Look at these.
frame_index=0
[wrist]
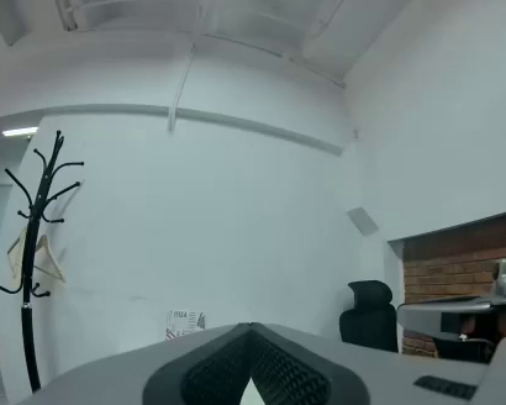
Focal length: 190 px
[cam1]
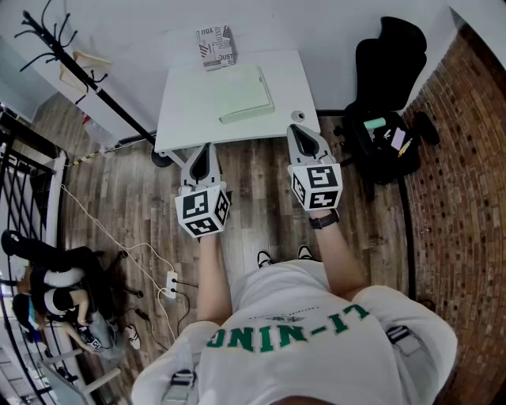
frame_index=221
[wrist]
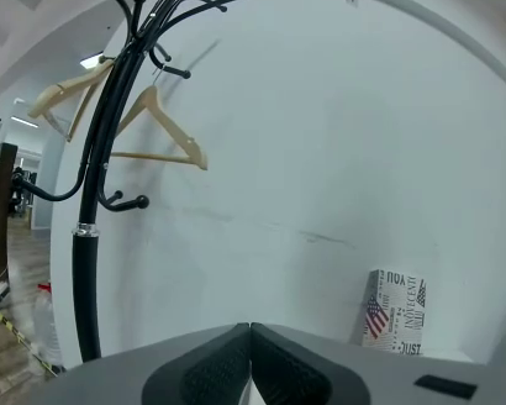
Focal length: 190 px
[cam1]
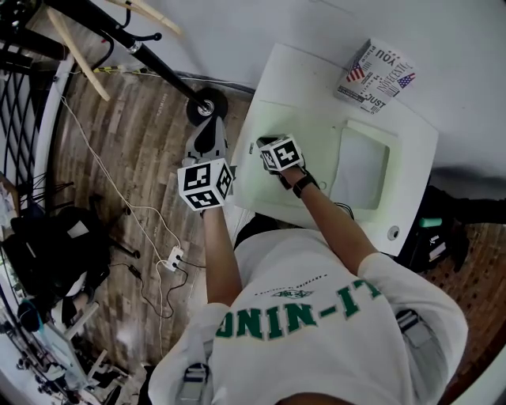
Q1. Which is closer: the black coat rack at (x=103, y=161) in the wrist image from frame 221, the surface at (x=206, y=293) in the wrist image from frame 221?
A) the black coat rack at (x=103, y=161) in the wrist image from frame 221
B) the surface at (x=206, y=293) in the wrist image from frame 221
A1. A) the black coat rack at (x=103, y=161) in the wrist image from frame 221

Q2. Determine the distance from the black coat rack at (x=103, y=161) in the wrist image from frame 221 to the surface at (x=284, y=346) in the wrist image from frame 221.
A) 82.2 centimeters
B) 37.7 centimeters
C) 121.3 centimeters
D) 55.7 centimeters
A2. B) 37.7 centimeters

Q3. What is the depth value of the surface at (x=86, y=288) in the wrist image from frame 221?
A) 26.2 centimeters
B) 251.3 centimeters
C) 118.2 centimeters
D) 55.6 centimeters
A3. A) 26.2 centimeters

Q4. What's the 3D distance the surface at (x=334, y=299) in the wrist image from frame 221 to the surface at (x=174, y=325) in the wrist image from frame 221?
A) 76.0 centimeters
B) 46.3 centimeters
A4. B) 46.3 centimeters

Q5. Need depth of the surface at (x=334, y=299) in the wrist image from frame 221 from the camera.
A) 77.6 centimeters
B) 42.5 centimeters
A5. B) 42.5 centimeters

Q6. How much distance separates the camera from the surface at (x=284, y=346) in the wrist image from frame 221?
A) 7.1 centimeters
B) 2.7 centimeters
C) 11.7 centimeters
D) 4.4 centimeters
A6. A) 7.1 centimeters

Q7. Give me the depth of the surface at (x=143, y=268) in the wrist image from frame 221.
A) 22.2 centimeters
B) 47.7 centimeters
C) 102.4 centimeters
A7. B) 47.7 centimeters

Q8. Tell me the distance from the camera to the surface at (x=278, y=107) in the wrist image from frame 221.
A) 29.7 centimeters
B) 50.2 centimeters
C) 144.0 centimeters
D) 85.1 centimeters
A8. B) 50.2 centimeters

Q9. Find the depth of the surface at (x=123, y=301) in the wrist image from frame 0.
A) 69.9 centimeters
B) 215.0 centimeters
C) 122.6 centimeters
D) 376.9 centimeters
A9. A) 69.9 centimeters

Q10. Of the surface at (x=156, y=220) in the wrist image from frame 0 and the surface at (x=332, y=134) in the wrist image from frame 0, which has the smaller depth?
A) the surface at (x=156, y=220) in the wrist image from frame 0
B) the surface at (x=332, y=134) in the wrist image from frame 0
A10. A) the surface at (x=156, y=220) in the wrist image from frame 0

